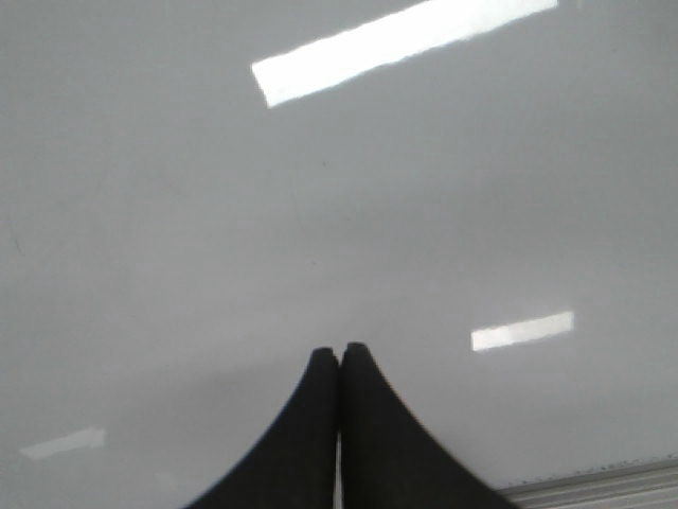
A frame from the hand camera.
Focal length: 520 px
Depth to the whiteboard at (x=476, y=212), please. Measure in cm. Answer in JSON. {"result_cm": 20.0}
Depth estimate for point (x=174, y=354), please. Measure in cm. Answer in JSON. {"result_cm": 21.5}
I want to know how far point (x=150, y=40) is from the whiteboard at (x=476, y=212). Measure in cm. Answer in JSON. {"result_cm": 15.1}
What's the depth of point (x=43, y=392) in this frame? Measure in cm. Answer in JSON. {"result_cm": 22.0}
How far is point (x=113, y=282) away from point (x=43, y=392)? Measure in cm. Answer in JSON. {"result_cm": 5.5}
Range to point (x=150, y=40)? Measure in cm. Answer in JSON. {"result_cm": 21.8}
Report the point-to-point distance between point (x=174, y=354) and point (x=275, y=367). Measure in cm. Answer in JSON. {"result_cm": 4.3}
Let me check the distance from point (x=154, y=202) to point (x=400, y=381). Measure in cm. Answer in JSON. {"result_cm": 12.5}
